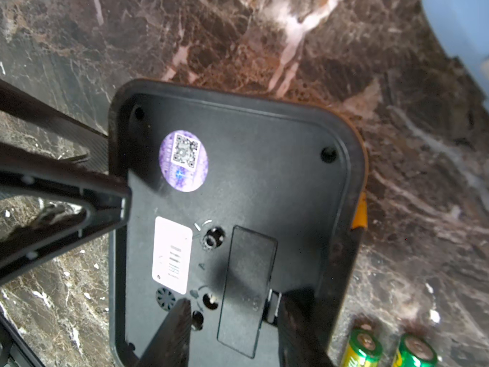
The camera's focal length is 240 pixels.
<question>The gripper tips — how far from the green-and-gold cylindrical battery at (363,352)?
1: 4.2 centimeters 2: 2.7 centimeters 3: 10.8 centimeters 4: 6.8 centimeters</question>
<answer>4: 6.8 centimeters</answer>
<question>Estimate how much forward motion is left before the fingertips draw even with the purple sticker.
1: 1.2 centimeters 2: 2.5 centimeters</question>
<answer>2: 2.5 centimeters</answer>
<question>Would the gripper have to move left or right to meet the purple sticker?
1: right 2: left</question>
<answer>2: left</answer>
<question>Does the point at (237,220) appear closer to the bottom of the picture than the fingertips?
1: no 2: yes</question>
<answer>1: no</answer>
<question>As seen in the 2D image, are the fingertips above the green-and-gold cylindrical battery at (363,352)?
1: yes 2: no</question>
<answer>1: yes</answer>
